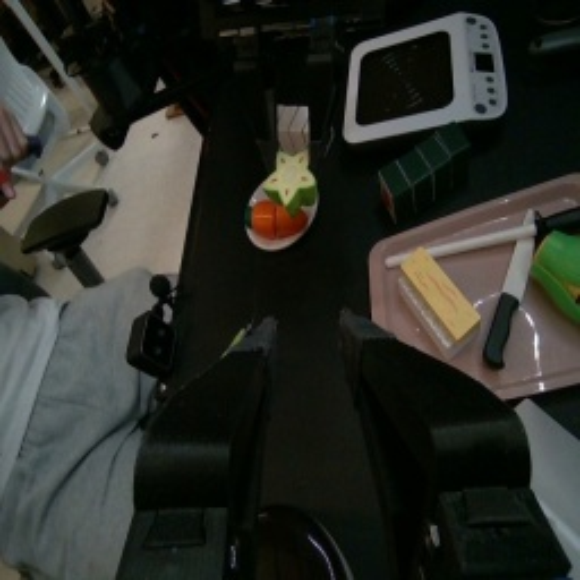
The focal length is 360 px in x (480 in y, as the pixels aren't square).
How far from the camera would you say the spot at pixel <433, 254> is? 0.355 m.
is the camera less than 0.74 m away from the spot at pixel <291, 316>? Yes.
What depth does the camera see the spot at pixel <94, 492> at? 0.522 m.
